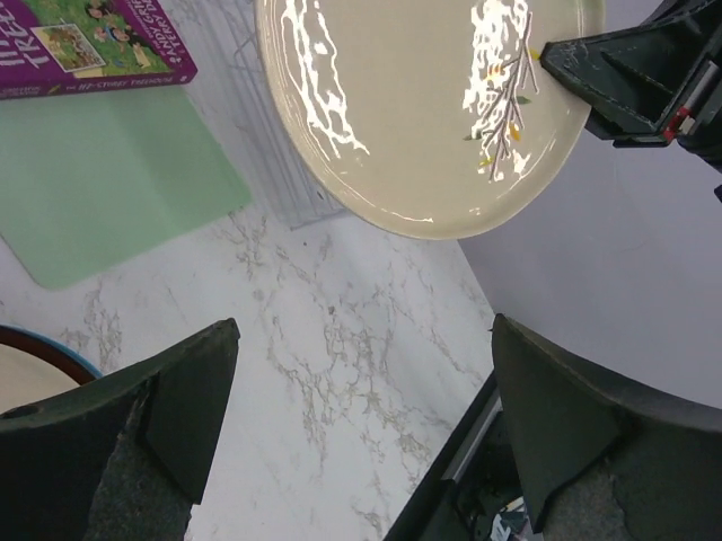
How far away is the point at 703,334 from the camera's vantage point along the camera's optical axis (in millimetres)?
690

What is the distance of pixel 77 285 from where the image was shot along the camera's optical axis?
32.7 cm

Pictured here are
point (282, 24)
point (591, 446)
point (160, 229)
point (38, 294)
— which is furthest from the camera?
point (160, 229)

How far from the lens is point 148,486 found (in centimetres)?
8.9

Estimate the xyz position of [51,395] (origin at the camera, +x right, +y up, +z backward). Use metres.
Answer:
(-0.199, -0.077, -0.275)

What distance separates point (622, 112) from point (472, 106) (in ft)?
0.309

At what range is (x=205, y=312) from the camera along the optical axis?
15.55 inches

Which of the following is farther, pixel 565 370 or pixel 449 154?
pixel 449 154

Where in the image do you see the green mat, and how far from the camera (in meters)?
[102, 180], 0.366 meters

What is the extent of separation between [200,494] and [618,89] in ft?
0.981

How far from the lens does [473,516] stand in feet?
1.799

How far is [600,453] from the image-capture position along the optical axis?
78 millimetres

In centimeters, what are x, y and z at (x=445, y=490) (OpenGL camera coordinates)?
(9.5, -26.8, -53.9)

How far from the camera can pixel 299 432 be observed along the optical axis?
0.423 meters

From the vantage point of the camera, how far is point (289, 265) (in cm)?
48.5

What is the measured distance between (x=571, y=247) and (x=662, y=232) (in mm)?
134

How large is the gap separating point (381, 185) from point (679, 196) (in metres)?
0.613

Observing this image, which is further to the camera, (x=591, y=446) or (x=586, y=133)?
(x=586, y=133)

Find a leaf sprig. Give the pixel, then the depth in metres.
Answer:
(500,122), 0.266 metres
